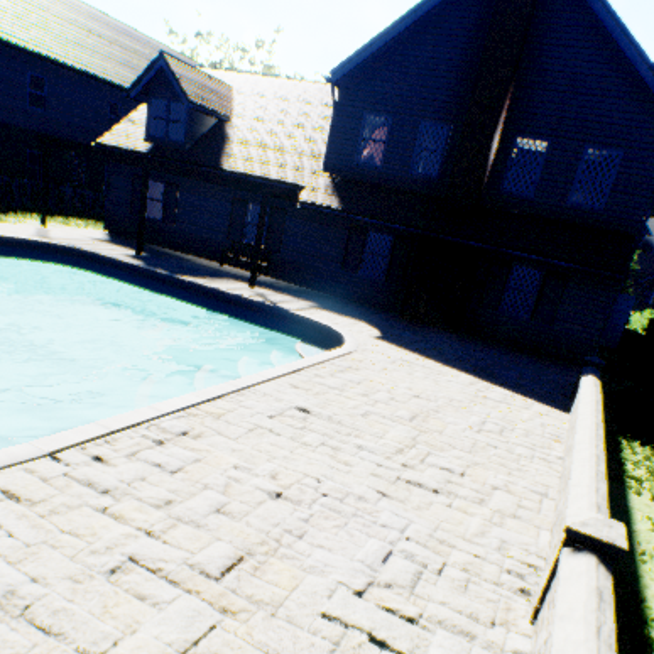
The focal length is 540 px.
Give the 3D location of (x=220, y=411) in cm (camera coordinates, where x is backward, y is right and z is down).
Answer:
(-730, -145, 119)

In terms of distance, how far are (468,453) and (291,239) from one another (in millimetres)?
14445

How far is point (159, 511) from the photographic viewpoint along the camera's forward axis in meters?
4.72

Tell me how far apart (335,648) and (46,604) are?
1982 mm

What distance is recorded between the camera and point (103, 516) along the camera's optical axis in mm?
4482

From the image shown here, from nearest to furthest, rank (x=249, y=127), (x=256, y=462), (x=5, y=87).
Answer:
(x=256, y=462) < (x=249, y=127) < (x=5, y=87)

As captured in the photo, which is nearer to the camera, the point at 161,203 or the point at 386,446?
the point at 386,446

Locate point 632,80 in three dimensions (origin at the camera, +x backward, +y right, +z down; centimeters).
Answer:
(-1581, 833, -654)

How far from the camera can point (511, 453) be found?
7.97m

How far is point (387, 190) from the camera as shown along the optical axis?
61.9 ft

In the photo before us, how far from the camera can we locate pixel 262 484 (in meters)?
5.57

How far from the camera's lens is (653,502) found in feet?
24.4

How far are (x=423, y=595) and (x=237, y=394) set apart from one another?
4.56 metres

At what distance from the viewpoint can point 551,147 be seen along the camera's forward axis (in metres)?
16.8

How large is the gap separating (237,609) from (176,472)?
206cm

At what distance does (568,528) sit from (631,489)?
4687 millimetres

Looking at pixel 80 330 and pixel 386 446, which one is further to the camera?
pixel 80 330

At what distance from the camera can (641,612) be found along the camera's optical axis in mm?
4701

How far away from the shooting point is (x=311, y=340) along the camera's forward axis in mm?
15017

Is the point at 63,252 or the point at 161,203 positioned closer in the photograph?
the point at 63,252

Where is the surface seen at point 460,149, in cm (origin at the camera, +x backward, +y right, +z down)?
(-1733, 405, -520)

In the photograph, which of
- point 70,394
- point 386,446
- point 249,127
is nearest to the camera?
point 386,446

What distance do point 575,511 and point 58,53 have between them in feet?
111
